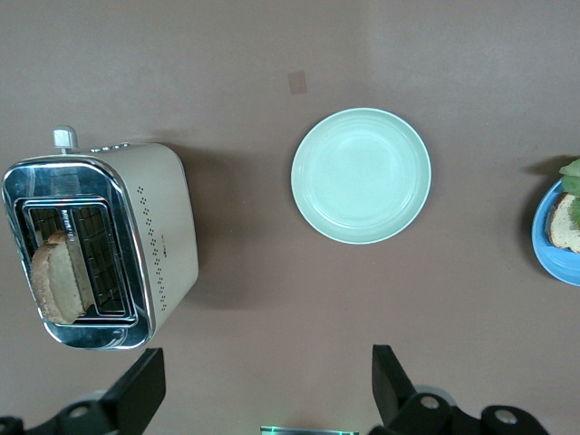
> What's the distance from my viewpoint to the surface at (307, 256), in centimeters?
Its depth is about 58.0 cm.
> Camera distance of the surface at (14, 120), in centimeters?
55.6 cm or so.
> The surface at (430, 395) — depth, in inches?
Roughly 4.2 in.
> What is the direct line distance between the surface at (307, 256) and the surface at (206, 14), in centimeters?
I get 38.4 cm.
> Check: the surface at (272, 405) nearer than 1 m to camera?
Yes.
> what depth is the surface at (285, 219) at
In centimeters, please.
The surface at (285, 219) sits about 56.4 cm away.
